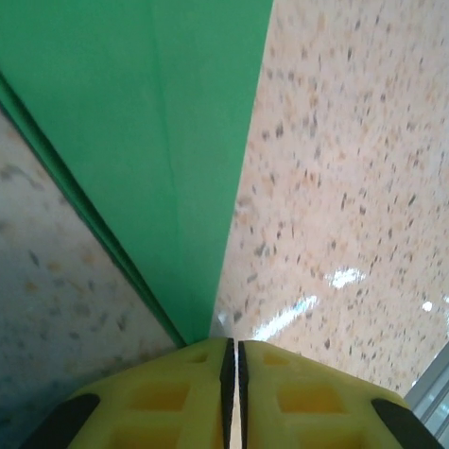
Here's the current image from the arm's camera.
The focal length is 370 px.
what is distance of the green paper located at (131, 85) to the camera
Report lengths in cm. Reply in plain English. Looks like 6.7 centimetres.
The green paper located at (131, 85): left or right of the hand? Reply in plain English. Pretty sure it's left.
In camera terms, does the TCP go up or down to point at the green paper located at (131, 85)? Reply in plain English. Head up to aim at the green paper located at (131, 85).
